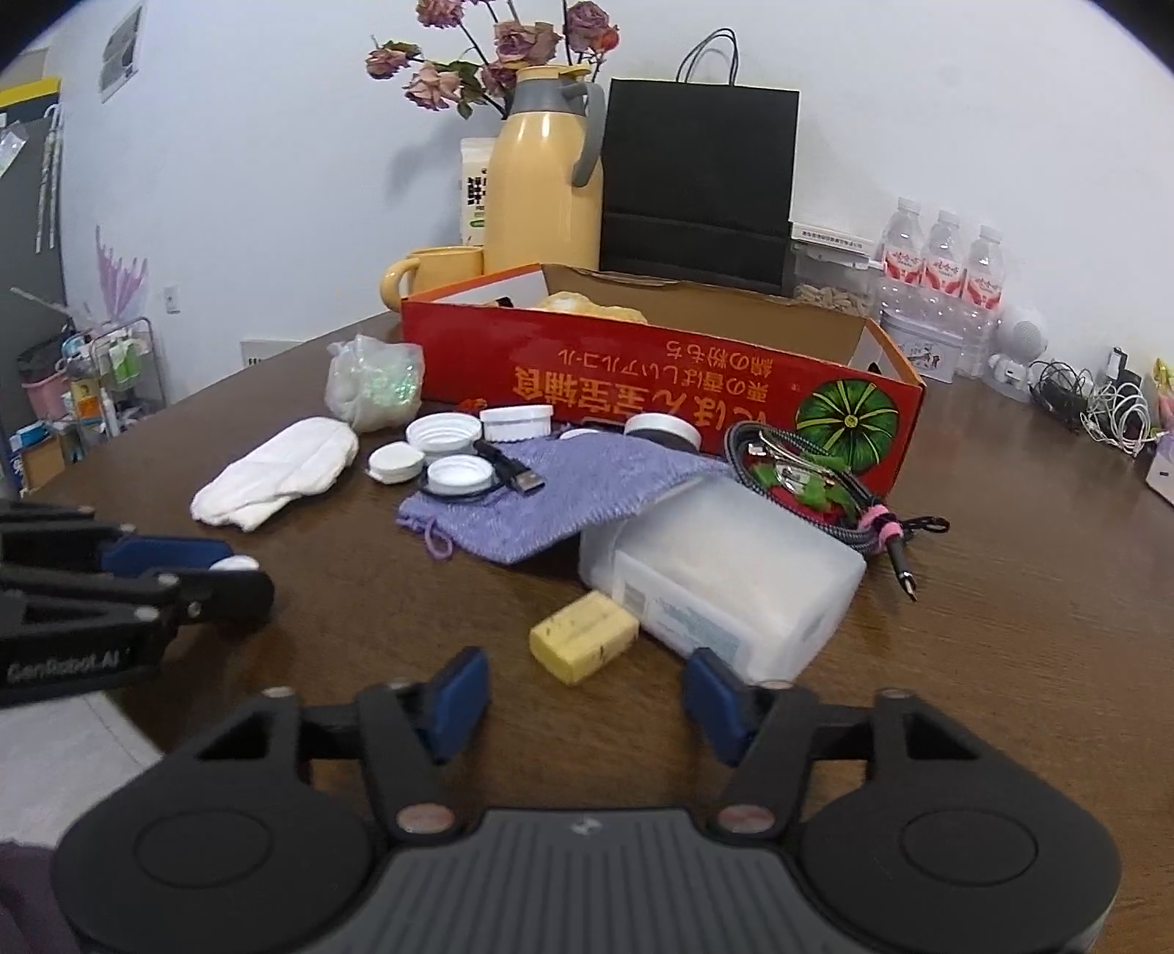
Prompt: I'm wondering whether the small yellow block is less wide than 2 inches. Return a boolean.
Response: True

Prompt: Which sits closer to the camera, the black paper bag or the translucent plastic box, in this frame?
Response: The translucent plastic box.

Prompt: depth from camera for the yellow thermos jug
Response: 20.2 inches.

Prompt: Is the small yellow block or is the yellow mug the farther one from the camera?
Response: The yellow mug.

